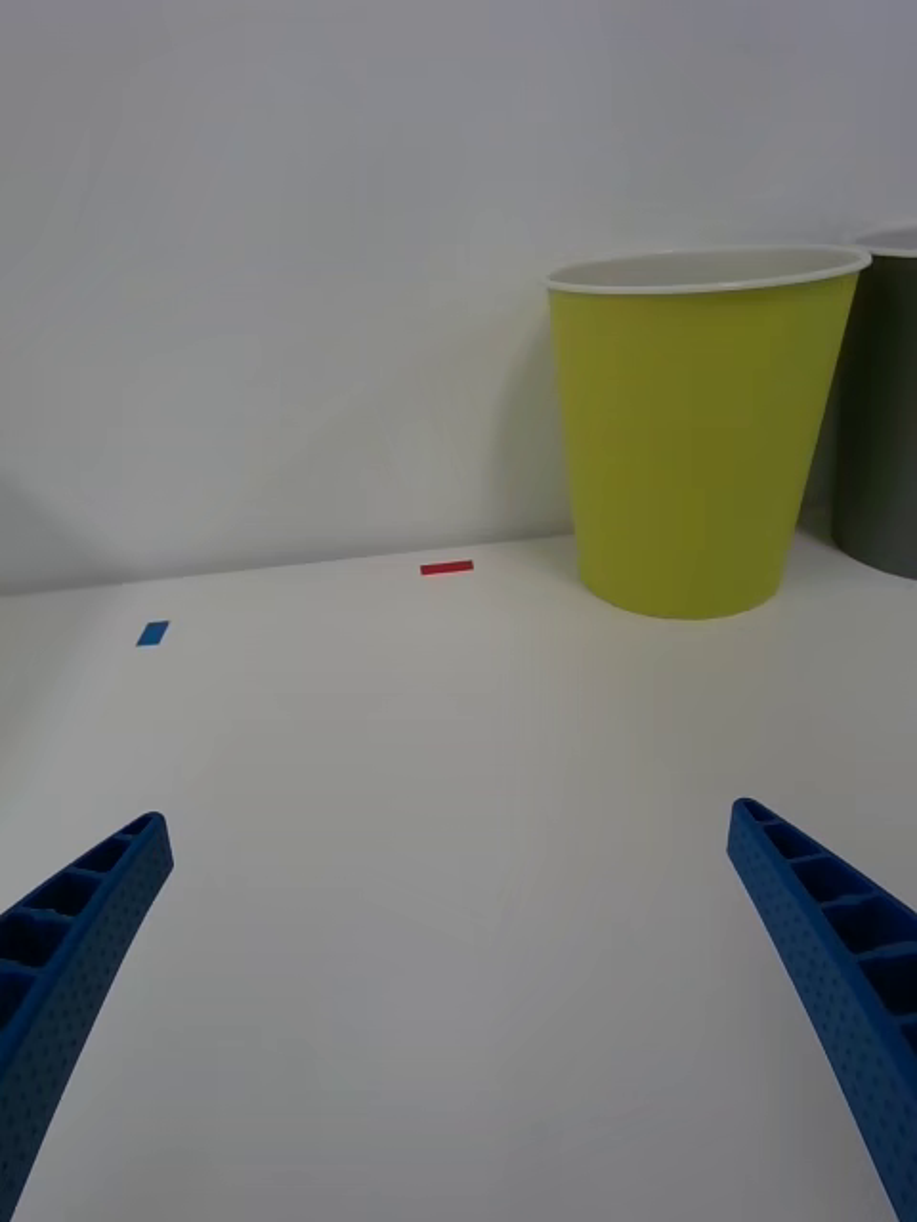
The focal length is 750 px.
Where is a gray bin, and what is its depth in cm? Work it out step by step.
Location: (877, 371)
Edge pixels: (874, 235), (874, 566)
Size in pixels = 566 − 235 = 331 px
True size ≈ 25.3 cm
Distance = focal length × true size / size in pixels = 750 × 25.3 / 331 = 57.3 cm
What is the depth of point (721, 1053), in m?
0.270
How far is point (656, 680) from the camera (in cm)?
48.3
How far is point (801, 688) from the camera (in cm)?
46.2
